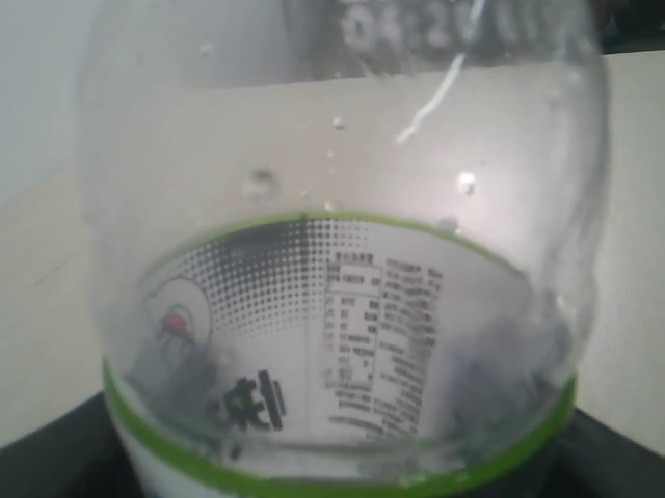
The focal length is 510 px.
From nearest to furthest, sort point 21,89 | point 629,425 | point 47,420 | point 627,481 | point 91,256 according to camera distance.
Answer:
point 627,481, point 629,425, point 47,420, point 91,256, point 21,89

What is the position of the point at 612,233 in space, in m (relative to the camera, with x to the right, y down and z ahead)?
(0.171, 0.005, 0.314)

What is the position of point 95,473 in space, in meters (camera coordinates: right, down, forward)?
(-0.028, 0.029, 0.061)

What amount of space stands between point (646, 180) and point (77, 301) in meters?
0.395

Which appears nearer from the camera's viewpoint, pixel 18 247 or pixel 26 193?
pixel 18 247

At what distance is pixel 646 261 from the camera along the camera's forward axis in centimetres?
28.6

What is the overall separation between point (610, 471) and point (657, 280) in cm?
25.1

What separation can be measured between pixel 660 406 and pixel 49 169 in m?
0.563

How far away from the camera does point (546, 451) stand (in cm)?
7.0

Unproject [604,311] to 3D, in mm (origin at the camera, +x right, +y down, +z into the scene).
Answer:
(137, 43, 259)

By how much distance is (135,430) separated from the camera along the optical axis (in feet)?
0.240

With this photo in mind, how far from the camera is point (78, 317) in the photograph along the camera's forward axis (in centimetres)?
32.1

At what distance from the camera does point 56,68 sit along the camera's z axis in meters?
0.548

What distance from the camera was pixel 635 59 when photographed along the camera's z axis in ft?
1.938

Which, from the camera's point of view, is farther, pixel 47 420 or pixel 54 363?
pixel 54 363

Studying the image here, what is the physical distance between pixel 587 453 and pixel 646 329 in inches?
8.38

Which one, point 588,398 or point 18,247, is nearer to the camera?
point 588,398

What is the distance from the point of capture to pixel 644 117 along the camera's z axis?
0.450 meters

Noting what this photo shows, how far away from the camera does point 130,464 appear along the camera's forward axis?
64 millimetres

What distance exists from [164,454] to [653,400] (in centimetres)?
21.5

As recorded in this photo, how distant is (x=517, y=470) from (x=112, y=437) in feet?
0.175

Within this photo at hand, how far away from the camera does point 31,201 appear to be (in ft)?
1.622

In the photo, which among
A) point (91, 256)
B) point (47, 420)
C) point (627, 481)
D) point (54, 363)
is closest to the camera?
point (627, 481)
